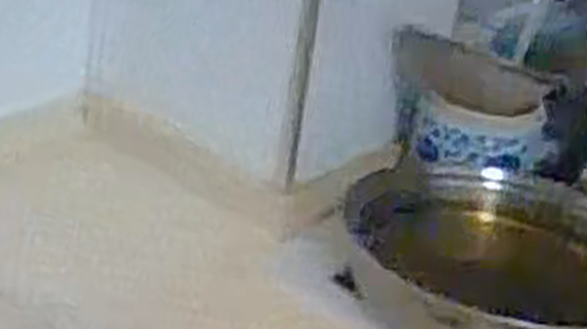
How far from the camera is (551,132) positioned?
3.816 ft

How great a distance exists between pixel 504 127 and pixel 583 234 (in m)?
0.141

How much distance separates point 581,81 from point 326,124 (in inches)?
10.40

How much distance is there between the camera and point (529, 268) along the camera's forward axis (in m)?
1.126

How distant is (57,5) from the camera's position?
1.045 meters

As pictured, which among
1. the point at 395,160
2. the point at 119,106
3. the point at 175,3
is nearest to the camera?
the point at 175,3

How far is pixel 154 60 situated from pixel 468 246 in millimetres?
341

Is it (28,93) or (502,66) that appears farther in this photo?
(28,93)

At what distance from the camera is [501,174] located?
1.126 meters

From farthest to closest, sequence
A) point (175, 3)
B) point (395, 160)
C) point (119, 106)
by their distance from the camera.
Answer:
1. point (119, 106)
2. point (395, 160)
3. point (175, 3)

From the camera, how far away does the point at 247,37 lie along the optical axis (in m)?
1.031

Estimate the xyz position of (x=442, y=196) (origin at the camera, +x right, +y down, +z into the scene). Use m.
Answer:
(0.137, 0.029, 1.088)

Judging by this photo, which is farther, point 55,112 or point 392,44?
point 55,112

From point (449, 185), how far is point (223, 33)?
0.256m

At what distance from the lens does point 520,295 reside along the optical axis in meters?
1.122

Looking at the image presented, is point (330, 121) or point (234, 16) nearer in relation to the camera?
point (234, 16)

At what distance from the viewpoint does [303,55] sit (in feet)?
3.398

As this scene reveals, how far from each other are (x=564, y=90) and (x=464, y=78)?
0.139 metres

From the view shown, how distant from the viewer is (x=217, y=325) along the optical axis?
37.05 inches

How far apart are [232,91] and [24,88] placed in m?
0.240

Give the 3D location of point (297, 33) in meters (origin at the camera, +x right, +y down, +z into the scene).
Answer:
(0.003, -0.117, 1.016)

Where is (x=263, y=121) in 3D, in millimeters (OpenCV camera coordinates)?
(-30, -44, 1150)

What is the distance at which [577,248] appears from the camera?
3.752 ft
